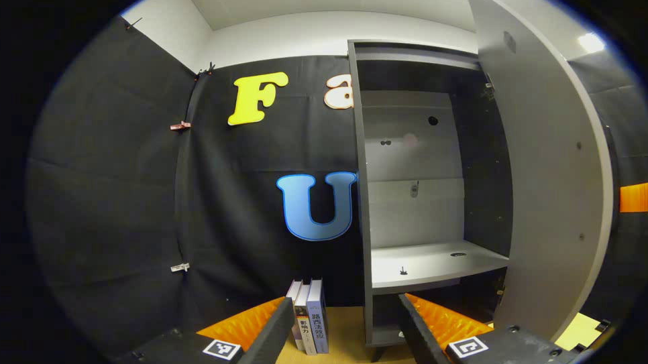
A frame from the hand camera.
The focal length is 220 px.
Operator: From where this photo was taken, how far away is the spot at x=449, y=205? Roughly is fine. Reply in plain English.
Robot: About 628 millimeters from the camera.
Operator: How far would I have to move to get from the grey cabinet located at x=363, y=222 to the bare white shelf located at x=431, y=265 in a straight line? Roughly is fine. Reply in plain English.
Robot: The distance is about 231 millimeters.
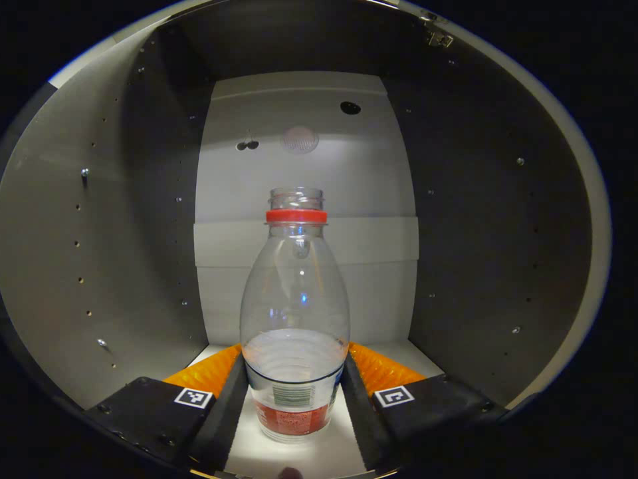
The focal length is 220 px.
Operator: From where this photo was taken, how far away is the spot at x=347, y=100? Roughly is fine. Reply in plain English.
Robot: About 324 millimeters from the camera.
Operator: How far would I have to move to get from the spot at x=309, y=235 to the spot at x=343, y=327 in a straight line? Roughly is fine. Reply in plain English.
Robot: The distance is about 57 millimeters.
